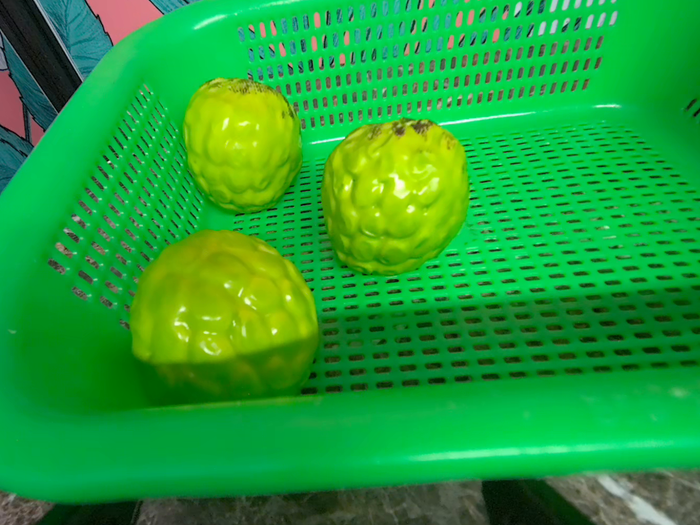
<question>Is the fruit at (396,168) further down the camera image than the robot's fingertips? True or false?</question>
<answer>false</answer>
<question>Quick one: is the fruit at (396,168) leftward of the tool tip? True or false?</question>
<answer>false</answer>
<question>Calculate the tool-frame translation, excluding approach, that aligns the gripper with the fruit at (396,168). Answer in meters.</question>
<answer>0.039m right, 0.053m up</answer>
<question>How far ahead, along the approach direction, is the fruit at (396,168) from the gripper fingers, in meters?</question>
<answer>0.096m</answer>
